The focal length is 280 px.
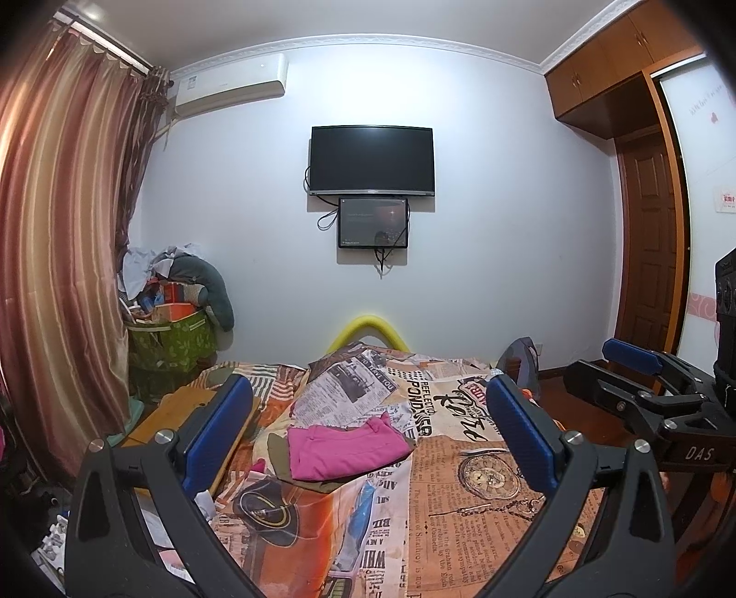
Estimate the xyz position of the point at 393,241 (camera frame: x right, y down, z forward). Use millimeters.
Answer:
(136, -316, 1590)

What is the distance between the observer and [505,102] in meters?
1.51

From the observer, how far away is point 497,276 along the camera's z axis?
1723 mm

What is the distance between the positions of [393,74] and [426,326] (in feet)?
5.63

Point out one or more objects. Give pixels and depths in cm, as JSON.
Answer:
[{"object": "olive garment", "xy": [280, 458], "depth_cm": 52.5}, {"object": "newspaper-print bedspread", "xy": [469, 502], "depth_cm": 35.7}, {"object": "pink pants", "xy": [345, 449], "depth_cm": 54.6}]

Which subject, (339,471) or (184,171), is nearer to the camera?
(339,471)

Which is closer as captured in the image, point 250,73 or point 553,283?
point 250,73

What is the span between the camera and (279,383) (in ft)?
3.50

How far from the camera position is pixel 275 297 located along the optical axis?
1.70m

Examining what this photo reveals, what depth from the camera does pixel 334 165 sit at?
4.956 ft

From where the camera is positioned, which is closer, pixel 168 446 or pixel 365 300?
pixel 168 446

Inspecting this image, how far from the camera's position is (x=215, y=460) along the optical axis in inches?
3.09

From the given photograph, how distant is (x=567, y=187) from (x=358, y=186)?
1564 mm

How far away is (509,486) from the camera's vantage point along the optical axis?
1.260 ft

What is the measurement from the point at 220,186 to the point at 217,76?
0.84 metres

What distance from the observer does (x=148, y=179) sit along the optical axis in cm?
152.8

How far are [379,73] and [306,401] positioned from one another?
194.6cm

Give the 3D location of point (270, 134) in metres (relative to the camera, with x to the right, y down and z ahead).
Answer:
(-0.641, -1.046, 1.529)
